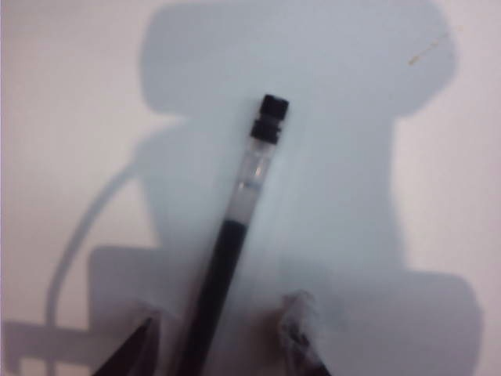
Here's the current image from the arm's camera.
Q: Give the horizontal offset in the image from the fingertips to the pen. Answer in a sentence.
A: It comes to 3 millimeters to the right.
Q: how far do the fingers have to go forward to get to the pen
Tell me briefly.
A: Close to 17 millimeters.
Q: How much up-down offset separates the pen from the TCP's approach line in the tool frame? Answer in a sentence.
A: Move 17 millimeters up.
